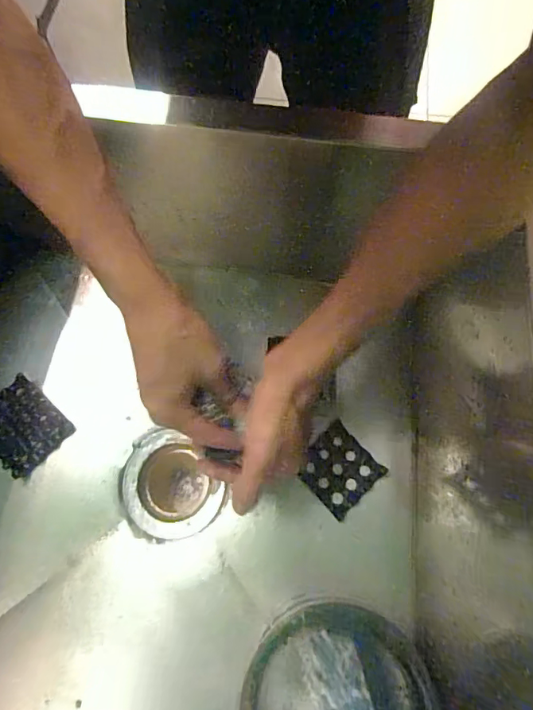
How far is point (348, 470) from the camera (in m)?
0.50
